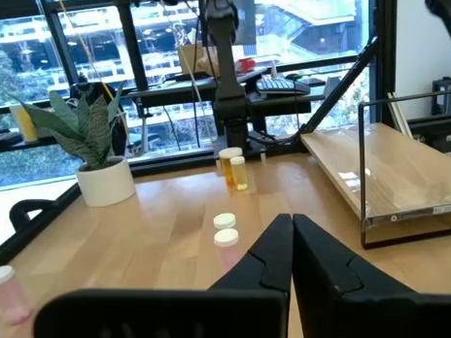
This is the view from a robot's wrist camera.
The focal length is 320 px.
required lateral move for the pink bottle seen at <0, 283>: left
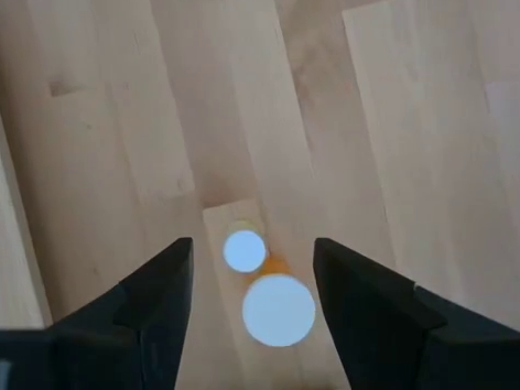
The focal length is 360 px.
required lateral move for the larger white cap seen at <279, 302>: right
